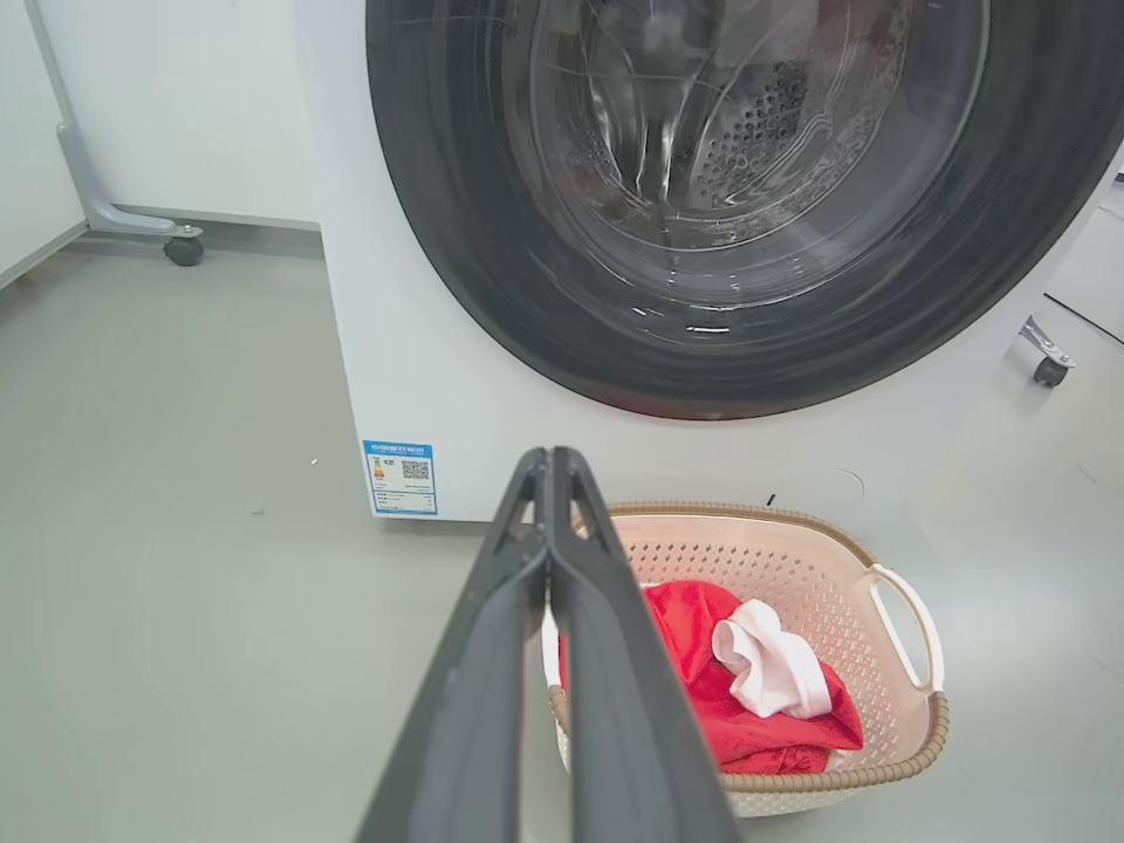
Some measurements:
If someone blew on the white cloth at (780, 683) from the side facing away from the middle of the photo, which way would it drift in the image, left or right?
left
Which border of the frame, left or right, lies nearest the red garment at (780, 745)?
right
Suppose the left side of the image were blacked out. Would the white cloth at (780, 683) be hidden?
no
